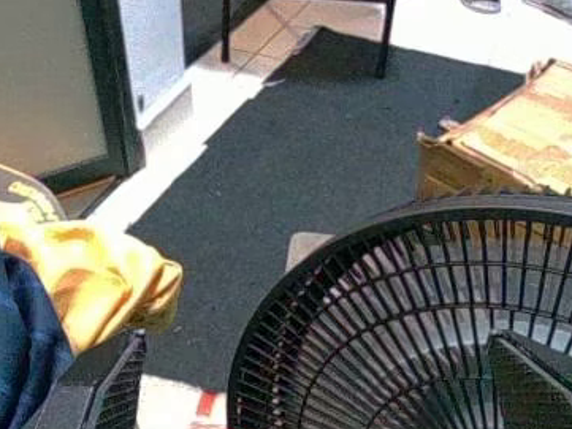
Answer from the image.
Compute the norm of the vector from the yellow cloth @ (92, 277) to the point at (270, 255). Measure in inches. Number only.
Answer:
30.8
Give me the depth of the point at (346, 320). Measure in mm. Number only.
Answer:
343
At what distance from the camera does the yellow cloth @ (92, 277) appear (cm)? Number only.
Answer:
30.5
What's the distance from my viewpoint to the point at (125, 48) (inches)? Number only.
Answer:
43.7
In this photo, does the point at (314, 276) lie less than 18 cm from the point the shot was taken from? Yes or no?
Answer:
No.
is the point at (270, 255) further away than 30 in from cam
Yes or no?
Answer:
Yes.
